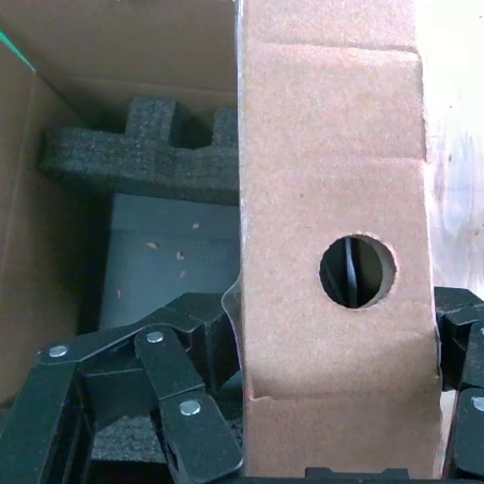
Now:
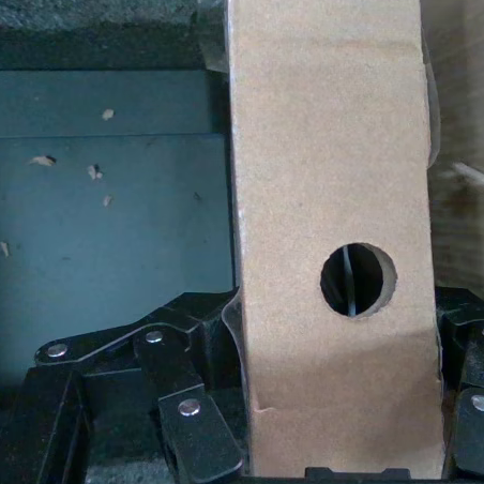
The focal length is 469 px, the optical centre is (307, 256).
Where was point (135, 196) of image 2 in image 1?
[201, 273]
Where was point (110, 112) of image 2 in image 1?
[197, 225]
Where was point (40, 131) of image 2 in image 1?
[157, 230]
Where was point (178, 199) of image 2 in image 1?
[225, 278]
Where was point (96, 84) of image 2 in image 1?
[193, 208]
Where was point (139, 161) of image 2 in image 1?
[207, 252]
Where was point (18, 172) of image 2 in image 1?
[137, 250]
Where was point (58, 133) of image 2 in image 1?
[167, 232]
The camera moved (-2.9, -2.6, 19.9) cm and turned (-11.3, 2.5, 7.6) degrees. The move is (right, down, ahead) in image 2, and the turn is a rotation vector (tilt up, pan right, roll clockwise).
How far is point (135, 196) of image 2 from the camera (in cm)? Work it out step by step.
In image 1: (201, 273)
Lens distortion: small
With the camera's turn undone = (201, 273) rotated by (11.3, -2.5, -7.6) degrees = (175, 195)
Disparity in x = 175 - 135 = 40 px
Pixels from centre = 175 - 307 = -132 px
Depth = (focal length * move right - pixels from centre * move ahead) / disparity = (469 * (-2.9) - (-132) * 19.9) / 40 = (-1360.1 - (-2626.8)) / 40 = 1266.7 / 40 = 31.7 cm
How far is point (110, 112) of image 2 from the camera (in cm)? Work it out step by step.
In image 1: (197, 225)
Lens distortion: small
With the camera's turn undone = (197, 225) rotated by (11.3, -2.5, -7.6) degrees = (162, 146)
Disparity in x = 162 - 110 = 52 px
Pixels from centre = 162 - 307 = -145 px
Depth = (focal length * move right - pixels from centre * move ahead) / disparity = (469 * (-2.9) - (-145) * 19.9) / 52 = (-1360.1 - (-2885.5)) / 52 = 1525.4 / 52 = 29.3 cm
